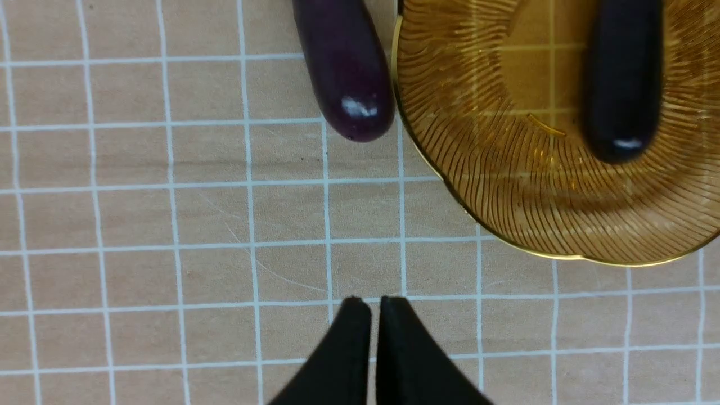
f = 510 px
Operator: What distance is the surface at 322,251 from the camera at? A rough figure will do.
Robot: about 13 inches
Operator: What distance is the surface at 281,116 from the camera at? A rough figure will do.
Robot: about 13 inches
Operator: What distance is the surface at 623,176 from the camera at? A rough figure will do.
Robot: about 13 inches
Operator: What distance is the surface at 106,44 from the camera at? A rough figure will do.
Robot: about 12 inches
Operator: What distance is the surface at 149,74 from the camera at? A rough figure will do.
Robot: about 13 inches
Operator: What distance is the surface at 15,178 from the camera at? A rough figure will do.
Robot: about 13 inches
